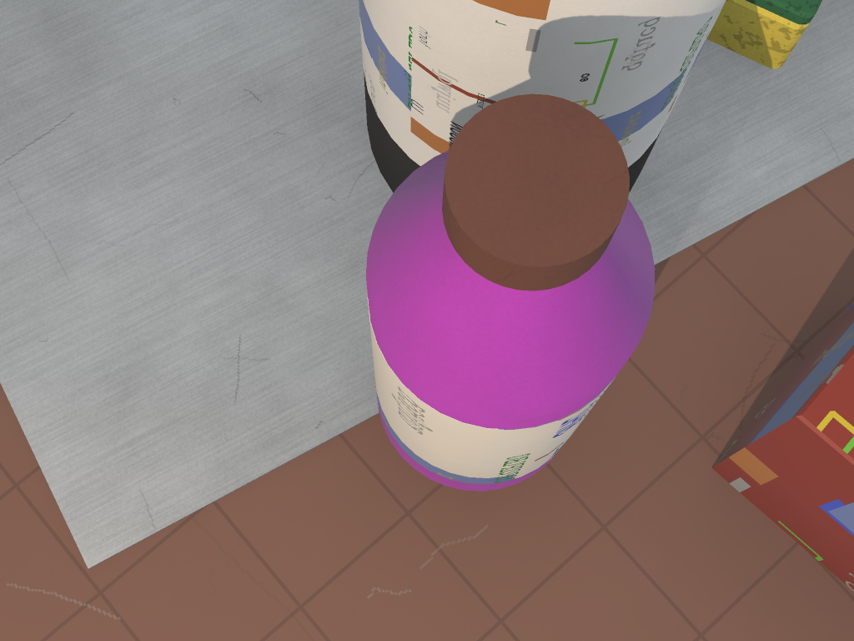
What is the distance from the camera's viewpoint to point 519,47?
0.802 feet

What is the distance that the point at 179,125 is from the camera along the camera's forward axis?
1.221 ft

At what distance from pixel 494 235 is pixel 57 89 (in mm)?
227

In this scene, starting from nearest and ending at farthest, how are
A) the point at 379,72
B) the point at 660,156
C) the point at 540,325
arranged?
the point at 540,325, the point at 379,72, the point at 660,156

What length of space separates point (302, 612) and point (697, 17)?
18.9 centimetres

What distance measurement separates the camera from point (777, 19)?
35.6cm

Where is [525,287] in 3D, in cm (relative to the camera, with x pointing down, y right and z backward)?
(-0.6, 1.7, -20.3)

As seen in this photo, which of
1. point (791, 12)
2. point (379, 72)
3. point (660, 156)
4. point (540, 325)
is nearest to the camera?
point (540, 325)

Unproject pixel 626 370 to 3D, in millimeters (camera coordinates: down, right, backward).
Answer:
(15, 58, -355)

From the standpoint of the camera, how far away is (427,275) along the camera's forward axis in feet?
0.726

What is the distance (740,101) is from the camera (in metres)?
0.378

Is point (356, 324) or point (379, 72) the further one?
point (356, 324)

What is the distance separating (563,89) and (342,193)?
0.120 m

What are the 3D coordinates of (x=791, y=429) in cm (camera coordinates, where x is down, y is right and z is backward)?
(2.5, 8.4, -28.1)

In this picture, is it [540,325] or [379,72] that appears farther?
[379,72]

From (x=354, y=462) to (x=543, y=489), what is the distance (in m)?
0.054

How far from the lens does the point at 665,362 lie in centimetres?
35.6

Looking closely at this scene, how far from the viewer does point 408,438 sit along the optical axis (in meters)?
0.308

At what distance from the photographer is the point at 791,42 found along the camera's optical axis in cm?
36.3

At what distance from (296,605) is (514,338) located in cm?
14.8

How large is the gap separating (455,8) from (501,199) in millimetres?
62

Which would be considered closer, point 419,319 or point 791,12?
point 419,319

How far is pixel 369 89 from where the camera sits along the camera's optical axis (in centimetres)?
32.9
